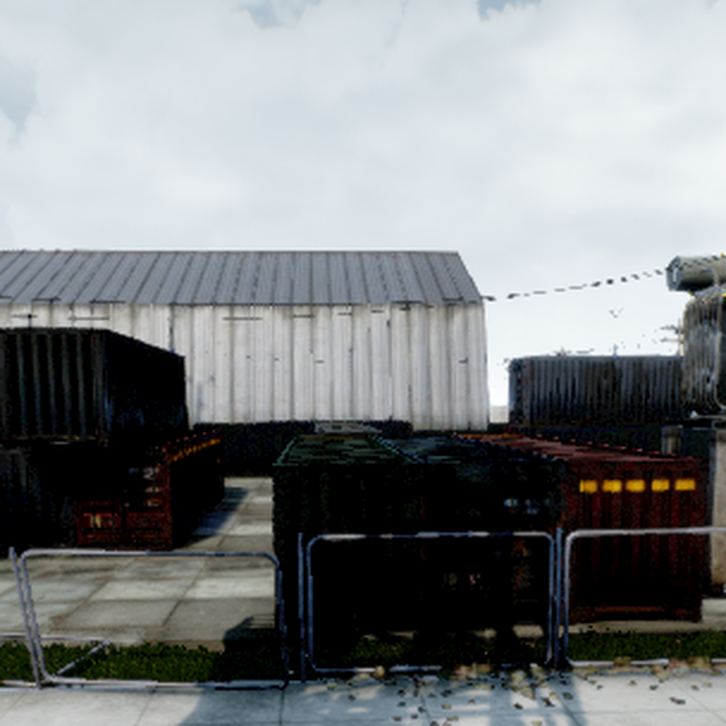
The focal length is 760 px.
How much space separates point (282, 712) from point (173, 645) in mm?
3489

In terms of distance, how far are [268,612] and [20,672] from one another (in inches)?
187

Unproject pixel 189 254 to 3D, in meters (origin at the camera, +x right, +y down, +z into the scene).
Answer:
(-14.94, -8.72, 68.45)

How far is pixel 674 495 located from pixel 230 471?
3156 cm

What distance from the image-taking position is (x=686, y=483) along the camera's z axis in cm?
1369

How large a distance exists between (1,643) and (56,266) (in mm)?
56920

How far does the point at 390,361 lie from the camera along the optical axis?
2253 inches

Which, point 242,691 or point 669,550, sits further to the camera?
point 669,550

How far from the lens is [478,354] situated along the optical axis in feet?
189

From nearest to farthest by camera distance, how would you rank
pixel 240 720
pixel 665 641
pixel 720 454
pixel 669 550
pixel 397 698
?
pixel 240 720 < pixel 397 698 < pixel 665 641 < pixel 669 550 < pixel 720 454

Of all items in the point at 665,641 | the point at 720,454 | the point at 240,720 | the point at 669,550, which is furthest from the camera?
the point at 720,454

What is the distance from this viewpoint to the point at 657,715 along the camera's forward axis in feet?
30.5

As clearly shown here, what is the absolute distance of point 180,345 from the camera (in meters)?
56.7

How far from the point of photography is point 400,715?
9.36m

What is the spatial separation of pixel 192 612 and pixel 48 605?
315 cm

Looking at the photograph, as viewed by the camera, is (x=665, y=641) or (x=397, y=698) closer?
(x=397, y=698)

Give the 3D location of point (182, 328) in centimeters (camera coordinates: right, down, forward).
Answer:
(-1318, -207, 5703)

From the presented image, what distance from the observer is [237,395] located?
183 feet

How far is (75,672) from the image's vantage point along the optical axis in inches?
435

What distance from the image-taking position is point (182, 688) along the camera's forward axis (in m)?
10.3

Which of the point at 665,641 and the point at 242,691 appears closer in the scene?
the point at 242,691

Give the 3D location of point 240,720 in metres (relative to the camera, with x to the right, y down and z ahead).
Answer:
(-1.60, 4.63, 9.24)

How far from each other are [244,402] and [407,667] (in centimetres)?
4602
